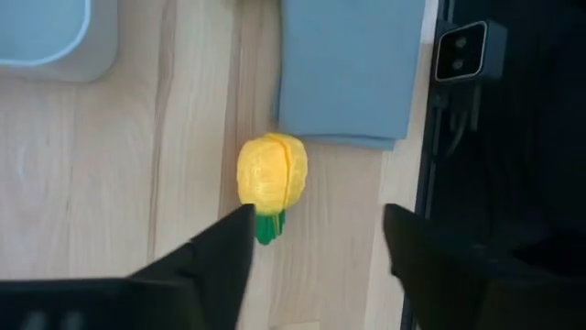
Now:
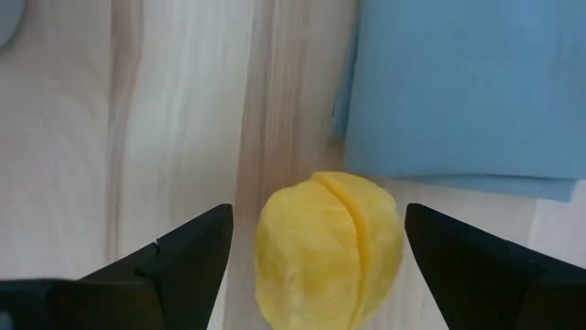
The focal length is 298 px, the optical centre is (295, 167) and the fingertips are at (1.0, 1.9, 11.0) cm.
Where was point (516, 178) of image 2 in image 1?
[365, 138]
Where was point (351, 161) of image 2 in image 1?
[281, 129]
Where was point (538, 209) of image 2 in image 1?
[383, 157]
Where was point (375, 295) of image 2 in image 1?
[295, 186]
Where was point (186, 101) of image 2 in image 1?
[196, 98]
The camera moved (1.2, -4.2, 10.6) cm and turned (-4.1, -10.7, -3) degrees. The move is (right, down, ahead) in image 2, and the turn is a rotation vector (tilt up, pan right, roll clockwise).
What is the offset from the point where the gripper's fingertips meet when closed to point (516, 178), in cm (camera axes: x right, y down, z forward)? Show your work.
In image 1: (365, 138)
Lens distortion: small
Corrected for the turn = (365, 138) rotated by (4.1, 10.7, 3) degrees = (430, 119)
Shift in x = 430 − 516 = -86 px
Pixels from centre = 430 − 295 = 135 px
Depth = (focal length × move right − pixels from centre × move ahead) ÷ shift = (298 × 1.2 − 135 × 10.6) ÷ (-86) = (357.6 − 1431) ÷ (-86) = -1073.4 ÷ (-86) = 12.5 cm
Right of the camera ≈ 9.5 cm
Down from the camera ≈ 0.4 cm
From the fingertips = (right, down, depth) − fingertips = (9.5, 0.4, 12.5) − (1.0, 1.9, 11.0) = (8.5, -1.5, 1.5) cm
Would closing now pinch that exact spot? no
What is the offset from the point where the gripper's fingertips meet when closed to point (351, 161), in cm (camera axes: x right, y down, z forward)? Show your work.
In image 1: (281, 129)
Lens distortion: small
Corrected for the turn = (281, 129) rotated by (4.1, 10.7, 3) degrees = (340, 107)
Shift in y = 107 − 161 = -54 px
Pixels from centre = 107 − 167 = -60 px
Depth = (focal length × move down − pixels from centre × move ahead) ÷ shift = (298 × (-4.2) − (-60) × 10.6) ÷ (-54) = (-1251.6 − (-636)) ÷ (-54) = -615.6 ÷ (-54) = 11.4 cm
Right of the camera = (x − centre x) × depth ÷ focal length = (351 − 295) × 11.4 ÷ 298 = 2.1 cm
Down from the camera = (y − centre y) × depth ÷ focal length = (161 − 167) × 11.4 ÷ 298 = -0.2 cm
From the fingertips = (right, down, depth) − fingertips = (2.1, -0.2, 11.4) − (1.0, 1.9, 11.0) = (1.1, -2.1, 0.4) cm
Would closing now pinch that exact spot? no
